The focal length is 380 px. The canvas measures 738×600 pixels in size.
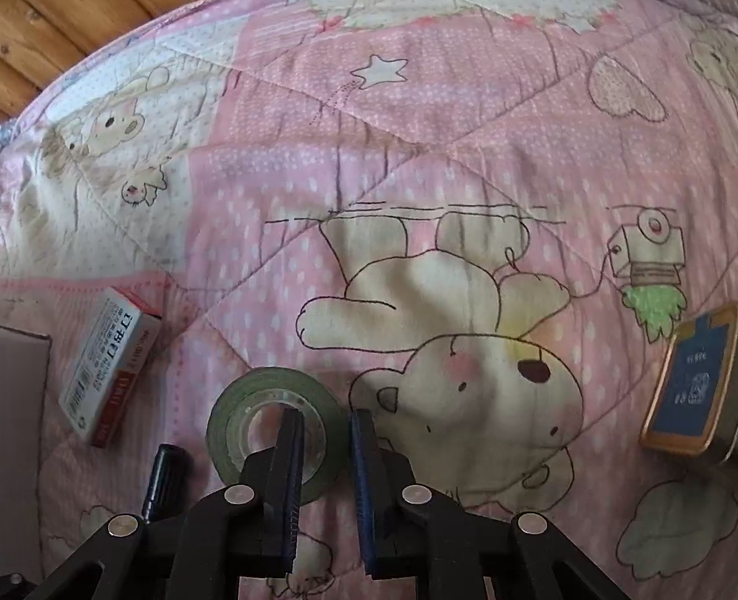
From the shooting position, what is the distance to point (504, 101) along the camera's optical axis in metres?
0.151

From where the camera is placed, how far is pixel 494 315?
0.128 m

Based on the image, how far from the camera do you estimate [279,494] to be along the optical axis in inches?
2.96

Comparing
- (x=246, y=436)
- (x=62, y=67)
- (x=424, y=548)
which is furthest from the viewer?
(x=62, y=67)

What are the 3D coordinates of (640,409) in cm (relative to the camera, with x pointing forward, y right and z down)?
(10.7, 9.9, 3.6)

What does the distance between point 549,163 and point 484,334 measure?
7.8 cm

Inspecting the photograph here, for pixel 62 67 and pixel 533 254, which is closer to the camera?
pixel 533 254

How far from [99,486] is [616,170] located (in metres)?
0.285

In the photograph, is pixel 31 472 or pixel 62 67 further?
pixel 62 67

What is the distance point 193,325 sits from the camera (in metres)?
0.151

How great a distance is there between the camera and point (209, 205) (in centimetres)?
16.8

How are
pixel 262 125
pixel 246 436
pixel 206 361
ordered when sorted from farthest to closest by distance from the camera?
1. pixel 262 125
2. pixel 206 361
3. pixel 246 436

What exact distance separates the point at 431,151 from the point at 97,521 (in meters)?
0.242

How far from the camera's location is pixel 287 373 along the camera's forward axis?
0.124 m

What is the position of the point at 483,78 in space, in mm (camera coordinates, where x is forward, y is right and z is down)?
(157, 58, -107)

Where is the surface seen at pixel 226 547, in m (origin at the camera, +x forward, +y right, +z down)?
(0.059, -0.026, 0.048)

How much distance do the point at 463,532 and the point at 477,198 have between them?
116mm

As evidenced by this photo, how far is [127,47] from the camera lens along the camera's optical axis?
0.228 m

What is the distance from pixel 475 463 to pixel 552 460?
0.027 meters

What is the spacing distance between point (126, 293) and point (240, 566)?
14.8 cm

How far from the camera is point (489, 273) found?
132 millimetres

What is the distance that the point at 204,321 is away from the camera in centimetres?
15.1
